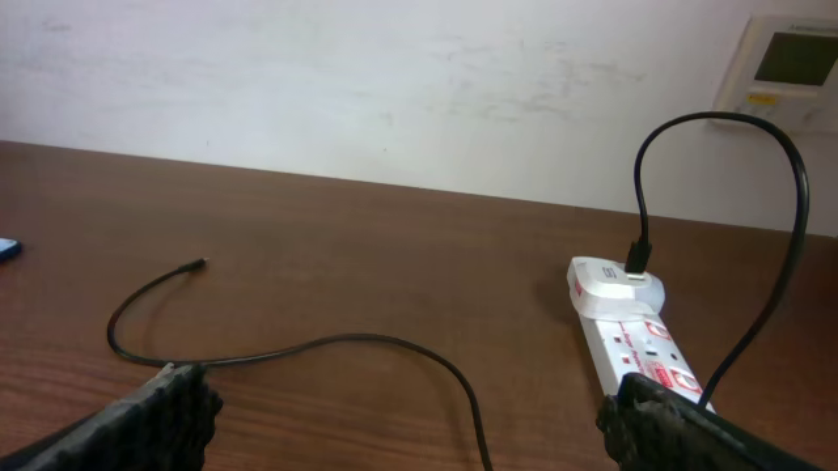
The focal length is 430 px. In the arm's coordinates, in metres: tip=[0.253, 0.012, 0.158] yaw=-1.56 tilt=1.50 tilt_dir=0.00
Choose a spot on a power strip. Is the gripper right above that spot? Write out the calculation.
Power strip: pixel (618, 298)
Where the gripper would land: below the picture
Offset right in the picture ~ 0.174 m
Offset up in the picture ~ 0.211 m
Picture right, in the arm's axes = (cos(yaw), sin(yaw)) = (cos(-1.56), sin(-1.56)) = (0.011, -1.000)
Picture up, in the arm's axes = (-sin(yaw), cos(yaw)) = (1.000, 0.011)
Move = offset right * picture right + offset up * picture up = 0.174 * (0.011, -1.000) + 0.211 * (1.000, 0.011) = (0.213, -0.172) m
Goal = tip + move = (0.253, 0.012) + (0.213, -0.172) = (0.466, -0.160) m
Distance to move = sqrt(0.213**2 + (-0.172)**2) = 0.274 m
Lined up (within 0.02 m)? 0.274 >= 0.02, so no
